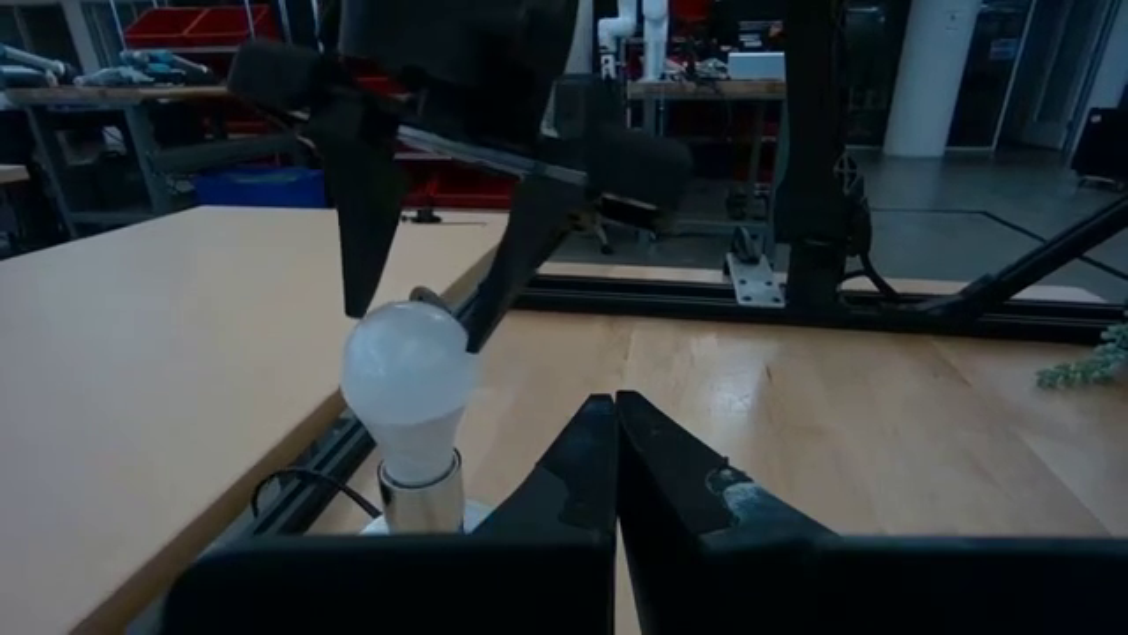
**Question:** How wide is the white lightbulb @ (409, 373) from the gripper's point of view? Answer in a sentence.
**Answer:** The real width of the white lightbulb @ (409, 373) is roughly 5.6 cm.

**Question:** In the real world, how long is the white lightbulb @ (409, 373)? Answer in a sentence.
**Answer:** Tip to tip, the white lightbulb @ (409, 373) measures about 8.8 cm.

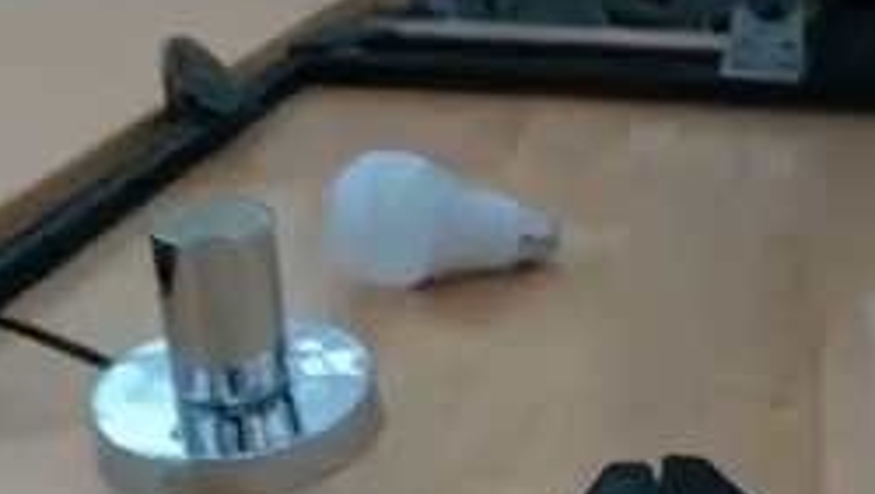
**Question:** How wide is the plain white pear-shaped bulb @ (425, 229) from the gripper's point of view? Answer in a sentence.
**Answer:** The real width of the plain white pear-shaped bulb @ (425, 229) is roughly 4.6 cm.

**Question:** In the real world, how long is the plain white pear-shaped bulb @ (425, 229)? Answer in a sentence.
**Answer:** Tip to tip, the plain white pear-shaped bulb @ (425, 229) measures about 10.2 cm.

